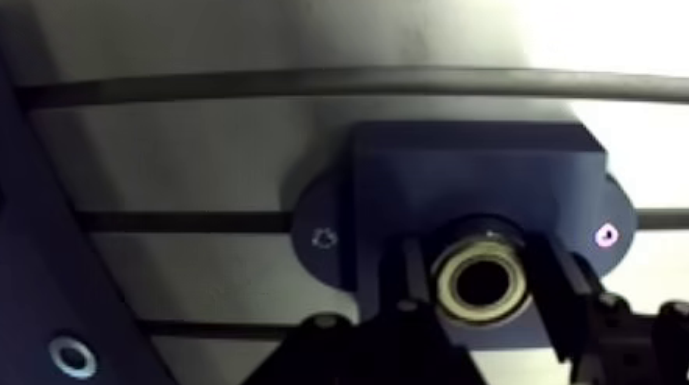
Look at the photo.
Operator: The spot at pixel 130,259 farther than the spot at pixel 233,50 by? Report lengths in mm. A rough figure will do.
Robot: About 39 mm.
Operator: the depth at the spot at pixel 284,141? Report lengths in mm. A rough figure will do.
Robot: About 194 mm.
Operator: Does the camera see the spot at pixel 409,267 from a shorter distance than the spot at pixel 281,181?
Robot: Yes.
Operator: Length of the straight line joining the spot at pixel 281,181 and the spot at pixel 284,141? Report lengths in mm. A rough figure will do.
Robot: About 15 mm.
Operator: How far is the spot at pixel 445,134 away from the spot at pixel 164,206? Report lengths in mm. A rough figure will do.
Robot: About 102 mm.
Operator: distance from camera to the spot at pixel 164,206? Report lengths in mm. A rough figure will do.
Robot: About 208 mm.
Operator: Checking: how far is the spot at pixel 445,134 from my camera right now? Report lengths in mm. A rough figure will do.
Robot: About 175 mm.
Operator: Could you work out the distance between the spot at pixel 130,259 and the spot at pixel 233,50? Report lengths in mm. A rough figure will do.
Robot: About 93 mm.
